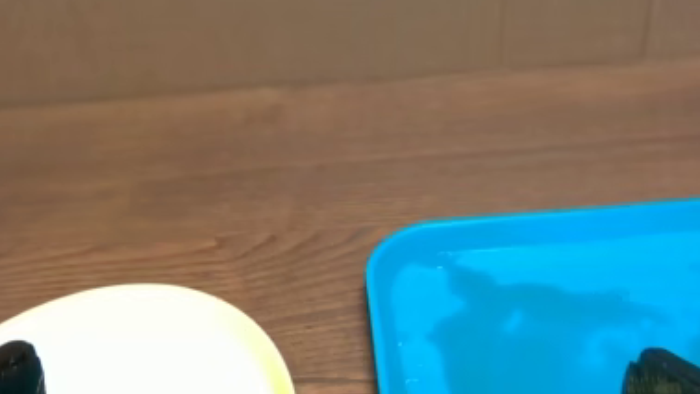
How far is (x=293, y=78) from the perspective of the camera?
0.603 meters

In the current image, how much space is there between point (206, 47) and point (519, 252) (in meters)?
0.371

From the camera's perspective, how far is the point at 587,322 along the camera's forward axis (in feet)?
1.037

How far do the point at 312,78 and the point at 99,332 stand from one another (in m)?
0.363

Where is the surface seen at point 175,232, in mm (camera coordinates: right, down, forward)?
(-118, 23, 405)

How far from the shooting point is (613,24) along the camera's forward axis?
1.934 ft

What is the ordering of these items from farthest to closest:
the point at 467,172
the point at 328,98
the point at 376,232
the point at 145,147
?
1. the point at 328,98
2. the point at 145,147
3. the point at 467,172
4. the point at 376,232

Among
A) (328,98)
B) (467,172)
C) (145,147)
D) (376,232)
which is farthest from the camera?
(328,98)

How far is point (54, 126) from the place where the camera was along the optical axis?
0.554 meters

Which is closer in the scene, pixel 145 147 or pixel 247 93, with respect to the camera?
pixel 145 147

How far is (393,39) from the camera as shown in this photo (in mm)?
585

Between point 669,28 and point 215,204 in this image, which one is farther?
point 669,28

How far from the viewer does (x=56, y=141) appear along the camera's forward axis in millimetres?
531

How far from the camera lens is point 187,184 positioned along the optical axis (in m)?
0.457

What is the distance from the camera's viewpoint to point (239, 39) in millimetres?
577

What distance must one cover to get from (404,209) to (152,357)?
187mm

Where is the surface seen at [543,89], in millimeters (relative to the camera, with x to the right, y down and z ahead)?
(178, -100, 553)

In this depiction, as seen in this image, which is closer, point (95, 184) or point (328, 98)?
point (95, 184)

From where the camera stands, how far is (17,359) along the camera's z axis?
88mm

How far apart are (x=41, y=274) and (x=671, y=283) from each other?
14.68 inches

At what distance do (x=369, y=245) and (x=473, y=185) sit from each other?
0.319 feet

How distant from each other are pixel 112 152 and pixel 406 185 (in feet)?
0.833

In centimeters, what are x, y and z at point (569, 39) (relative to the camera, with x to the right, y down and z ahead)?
(21.8, -15.7, 59.6)
